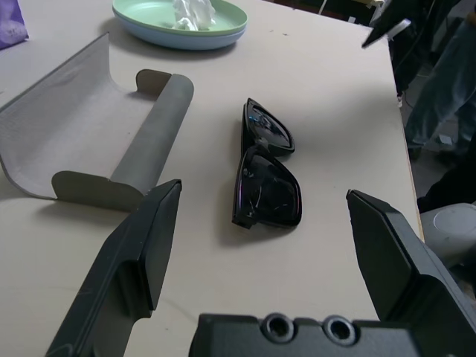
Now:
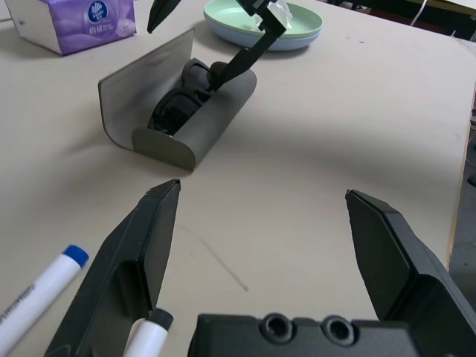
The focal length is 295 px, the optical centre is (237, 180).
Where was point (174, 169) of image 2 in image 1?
[117, 214]
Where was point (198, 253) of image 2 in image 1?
[173, 324]
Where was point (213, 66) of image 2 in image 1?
[140, 76]
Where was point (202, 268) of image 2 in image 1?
[182, 342]
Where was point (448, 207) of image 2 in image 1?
[408, 201]
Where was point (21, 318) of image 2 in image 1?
out of view
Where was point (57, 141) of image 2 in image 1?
out of view
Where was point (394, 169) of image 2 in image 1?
[351, 168]
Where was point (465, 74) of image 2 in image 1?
[381, 61]
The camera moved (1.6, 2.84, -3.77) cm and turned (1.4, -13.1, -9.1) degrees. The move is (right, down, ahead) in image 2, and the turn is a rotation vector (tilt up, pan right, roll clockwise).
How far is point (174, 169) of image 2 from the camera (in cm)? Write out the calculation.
In image 1: (117, 214)
Lens distortion: small
With the camera's turn undone = (117, 214) rotated by (-1.4, 13.1, 9.1) degrees = (186, 206)
Shift in y = 206 - 169 = 37 px
Pixels from centre = 206 - 180 = 26 px
Depth = (focal length · move down - pixels from centre · move ahead) / shift = (295 · 2.84 - 26 · (-3.77)) / 37 = (837.8 - (-98.02)) / 37 = 935.82 / 37 = 25.3 cm
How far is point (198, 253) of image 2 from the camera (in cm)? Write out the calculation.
In image 1: (173, 324)
Lens distortion: small
With the camera's turn undone = (173, 324) rotated by (-1.4, 13.1, 9.1) degrees = (219, 322)
Shift in y = 322 - 253 = 69 px
Pixels from centre = 322 - 180 = 142 px
Depth = (focal length · move down - pixels from centre · move ahead) / shift = (295 · 2.84 - 142 · (-3.77)) / 69 = (837.8 - (-535.34)) / 69 = 1373.14 / 69 = 19.9 cm
